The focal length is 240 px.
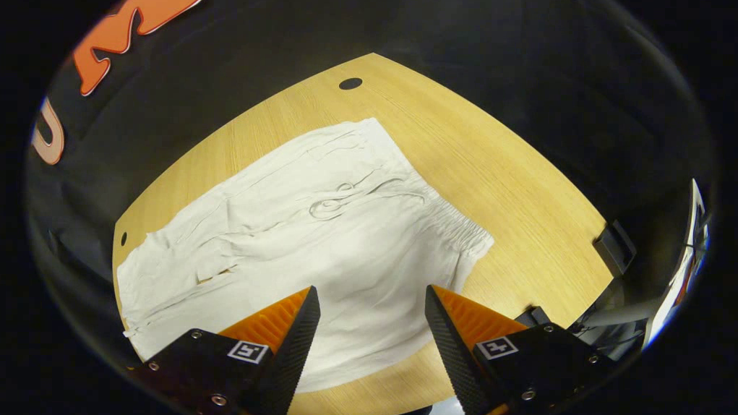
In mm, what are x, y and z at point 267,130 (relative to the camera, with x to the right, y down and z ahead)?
(-203, -172, 408)

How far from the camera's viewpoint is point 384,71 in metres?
0.451

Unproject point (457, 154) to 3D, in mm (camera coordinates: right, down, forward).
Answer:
(128, -85, 306)

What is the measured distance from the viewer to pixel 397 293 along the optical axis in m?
0.224

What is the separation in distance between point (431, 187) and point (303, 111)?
0.313m

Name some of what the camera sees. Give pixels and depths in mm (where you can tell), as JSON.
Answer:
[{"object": "elastic waist", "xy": [458, 230], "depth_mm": 242}, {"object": "small black clamp", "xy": [613, 245]}, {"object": "light wooden table", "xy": [481, 166], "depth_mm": 290}]

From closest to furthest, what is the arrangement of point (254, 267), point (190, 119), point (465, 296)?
point (465, 296) → point (254, 267) → point (190, 119)

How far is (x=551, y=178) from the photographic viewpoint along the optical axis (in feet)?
0.849

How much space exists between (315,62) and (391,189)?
0.431m

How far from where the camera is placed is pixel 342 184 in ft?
0.997

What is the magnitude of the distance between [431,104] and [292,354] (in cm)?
43.2

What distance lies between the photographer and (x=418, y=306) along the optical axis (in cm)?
21.2

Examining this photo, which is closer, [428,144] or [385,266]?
[385,266]

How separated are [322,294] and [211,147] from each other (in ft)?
1.495

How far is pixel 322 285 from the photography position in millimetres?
241

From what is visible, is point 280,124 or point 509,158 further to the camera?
point 280,124

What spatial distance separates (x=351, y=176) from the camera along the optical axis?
308 millimetres

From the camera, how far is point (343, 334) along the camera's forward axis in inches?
8.19
